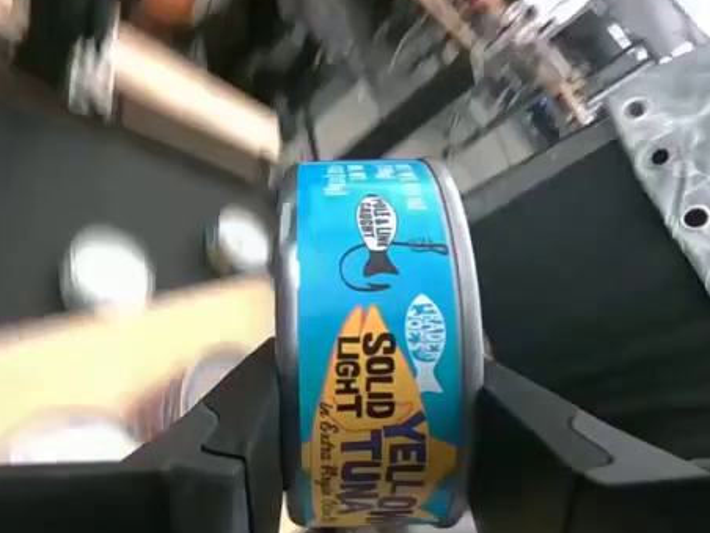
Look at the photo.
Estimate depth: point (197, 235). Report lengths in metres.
Around 0.638 metres.
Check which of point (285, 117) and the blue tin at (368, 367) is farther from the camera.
Point (285, 117).
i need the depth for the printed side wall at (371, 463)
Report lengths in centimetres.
Around 8.5 centimetres.
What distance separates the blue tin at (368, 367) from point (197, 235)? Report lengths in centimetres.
Around 59.5 centimetres.
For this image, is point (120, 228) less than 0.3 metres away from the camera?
No.
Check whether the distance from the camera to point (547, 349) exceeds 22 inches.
Yes.
